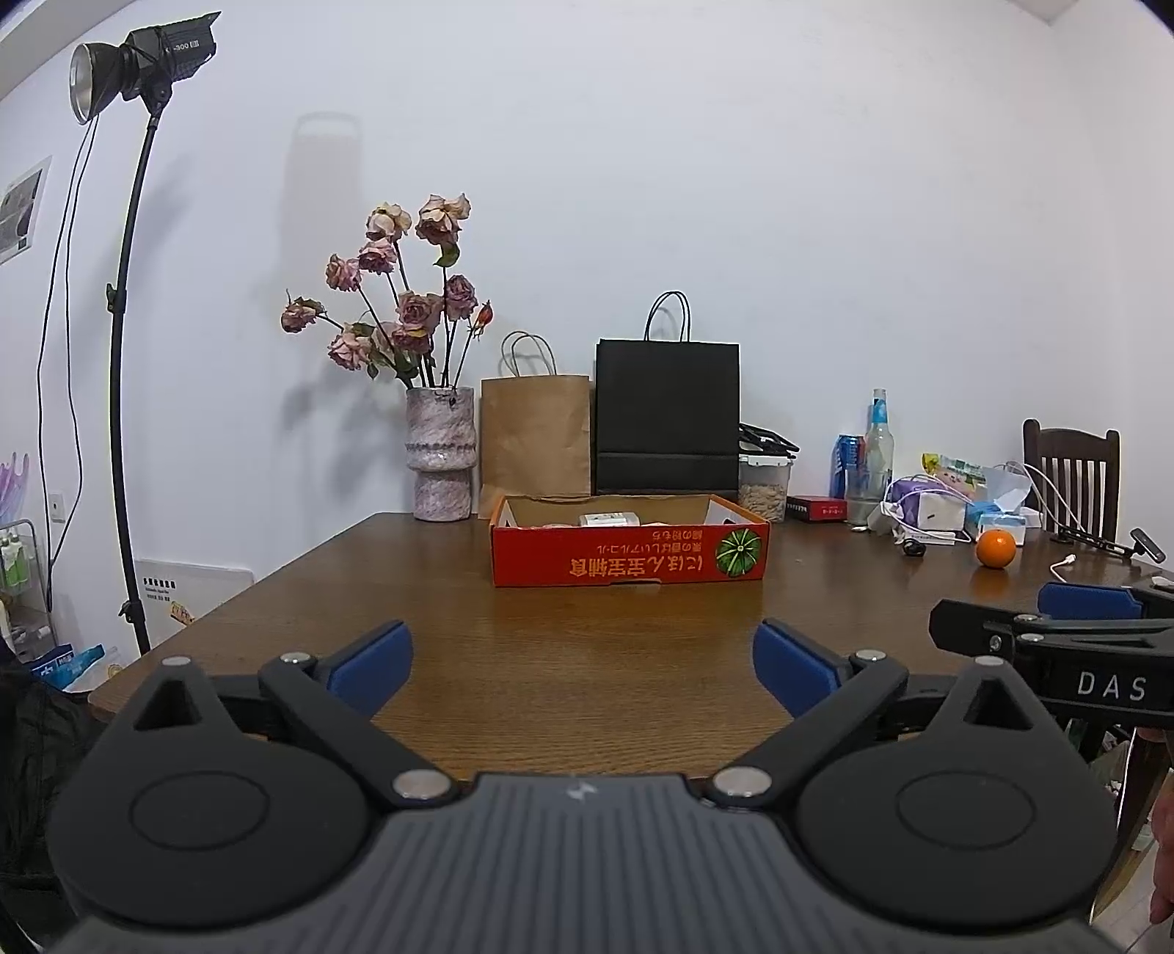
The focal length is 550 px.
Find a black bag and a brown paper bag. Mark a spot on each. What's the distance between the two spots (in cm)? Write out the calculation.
Black bag: at (666, 419), depth ≈ 94.6 cm
Brown paper bag: at (536, 441), depth ≈ 99.3 cm
Difference across the image ≈ 23.3 cm
Depth difference = 99.3 - 94.6 = 4.7 cm
Distance = √(difference across the image² + depth difference²) = √(23.3² + 4.7²) = 23.8 cm
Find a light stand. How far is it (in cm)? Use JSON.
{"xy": [117, 416], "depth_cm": 70.3}
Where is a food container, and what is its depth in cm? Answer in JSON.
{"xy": [764, 481], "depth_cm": 97.3}
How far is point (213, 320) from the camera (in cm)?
100.9
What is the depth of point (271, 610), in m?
0.502
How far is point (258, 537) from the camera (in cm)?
108.3
